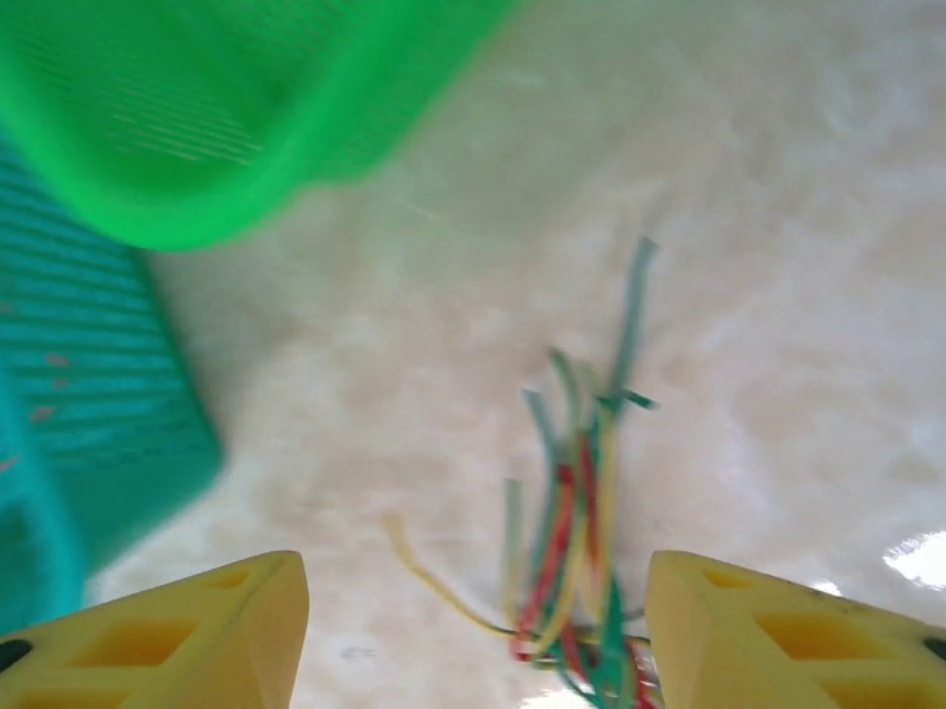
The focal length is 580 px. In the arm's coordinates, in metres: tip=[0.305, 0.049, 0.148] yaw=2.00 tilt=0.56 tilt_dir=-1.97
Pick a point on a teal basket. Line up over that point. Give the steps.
Teal basket: pixel (107, 436)
Going straight down, the gripper lands at: (613, 437)
Gap right in the image ≈ -0.178 m
Gap up in the image ≈ 0.001 m
Image right, in the arm's axes = (cos(yaw), sin(yaw)) = (cos(2.00), sin(2.00)) = (-0.416, 0.909)
Image up, in the arm's axes = (-sin(yaw), cos(yaw)) = (-0.909, -0.416)
Move = gap right * image right + gap up * image up = -0.178 * (-0.416, 0.909) + 0.001 * (-0.909, -0.416) = (0.073, -0.162) m
New position = tip + move = (0.305, 0.049) + (0.073, -0.162) = (0.378, -0.113) m
Length of the move = sqrt(0.073^2 + (-0.162)^2) = 0.178 m
Lined up to begin with (within 0.02 m)? 0.178 >= 0.02, so no
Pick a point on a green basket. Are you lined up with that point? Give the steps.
Green basket: pixel (172, 118)
Going straight down, the gripper lands at: (613, 437)
Gap right in the image ≈ -0.152 m
Gap up in the image ≈ 0.120 m
Image right, in the arm's axes = (cos(yaw), sin(yaw)) = (cos(2.00), sin(2.00)) = (-0.416, 0.909)
Image up, in the arm's axes = (-sin(yaw), cos(yaw)) = (-0.909, -0.416)
Move = gap right * image right + gap up * image up = -0.152 * (-0.416, 0.909) + 0.120 * (-0.909, -0.416) = (-0.046, -0.188) m
New position = tip + move = (0.305, 0.049) + (-0.046, -0.188) = (0.259, -0.139) m
Length of the move = sqrt((-0.046)^2 + (-0.188)^2) = 0.194 m
Lined up (within 0.02 m)? 0.194 >= 0.02, so no
